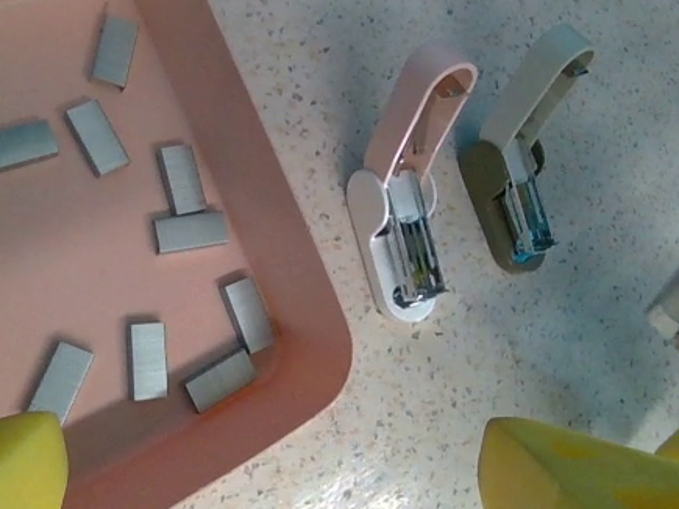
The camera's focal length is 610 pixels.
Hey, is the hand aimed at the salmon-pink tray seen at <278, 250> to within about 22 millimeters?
no
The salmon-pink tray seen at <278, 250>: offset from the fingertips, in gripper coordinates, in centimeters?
right 0.2 centimeters; down 3.2 centimeters; forward 11.9 centimeters
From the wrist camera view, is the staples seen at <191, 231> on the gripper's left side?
yes
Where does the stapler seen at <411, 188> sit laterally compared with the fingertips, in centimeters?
right 5.6 centimeters
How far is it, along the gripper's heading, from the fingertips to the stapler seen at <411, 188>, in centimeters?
15.9 centimeters
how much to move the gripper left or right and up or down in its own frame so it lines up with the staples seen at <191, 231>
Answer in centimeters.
left 3.0 centimeters; down 3.0 centimeters
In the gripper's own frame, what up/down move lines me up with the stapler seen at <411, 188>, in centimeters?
down 2.5 centimeters
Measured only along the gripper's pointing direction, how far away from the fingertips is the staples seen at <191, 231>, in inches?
5.1 inches
